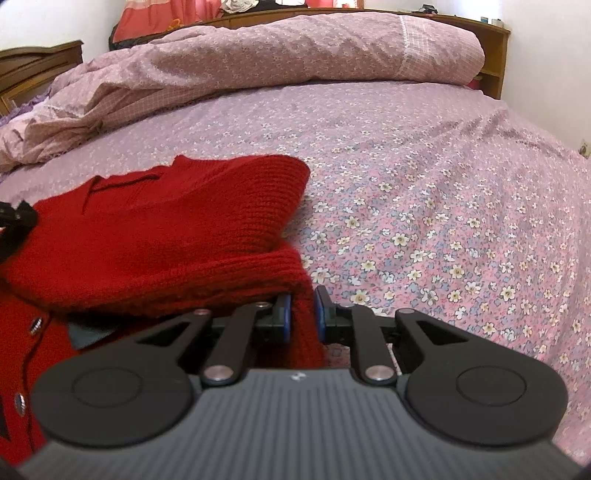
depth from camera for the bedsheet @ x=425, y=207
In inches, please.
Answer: 8
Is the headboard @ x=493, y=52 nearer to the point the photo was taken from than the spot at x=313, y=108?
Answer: No
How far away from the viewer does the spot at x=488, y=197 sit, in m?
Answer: 0.21
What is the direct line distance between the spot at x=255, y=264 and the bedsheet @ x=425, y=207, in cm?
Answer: 16
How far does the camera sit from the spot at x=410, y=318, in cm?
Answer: 8
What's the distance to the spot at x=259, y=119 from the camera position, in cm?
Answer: 42
